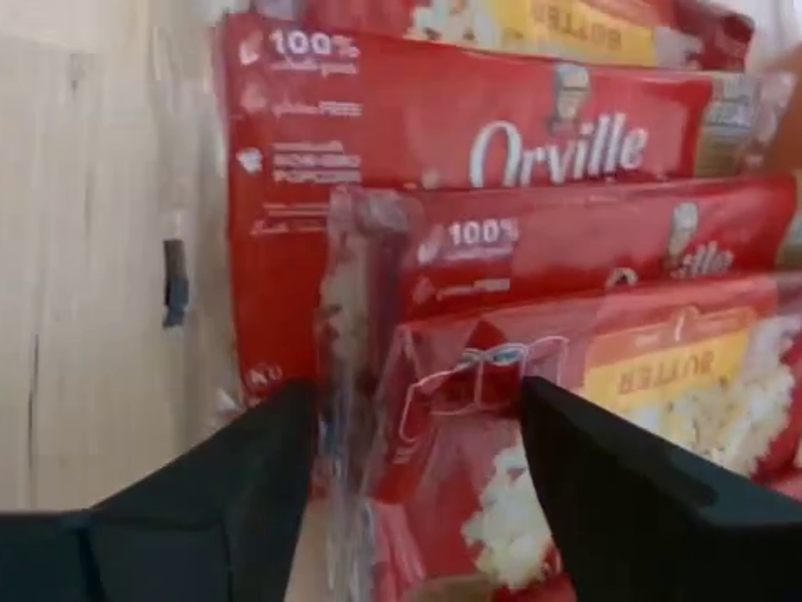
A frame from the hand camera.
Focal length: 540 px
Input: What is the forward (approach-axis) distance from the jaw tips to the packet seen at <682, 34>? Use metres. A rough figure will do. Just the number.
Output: 0.09
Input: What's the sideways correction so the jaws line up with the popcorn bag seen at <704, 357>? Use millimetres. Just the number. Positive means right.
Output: 72
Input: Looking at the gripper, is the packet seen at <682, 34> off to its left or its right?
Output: right
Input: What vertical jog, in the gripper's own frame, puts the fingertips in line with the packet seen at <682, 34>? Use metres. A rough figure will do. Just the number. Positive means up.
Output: 0.08
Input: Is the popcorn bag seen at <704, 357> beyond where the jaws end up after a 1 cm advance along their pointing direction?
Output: Yes
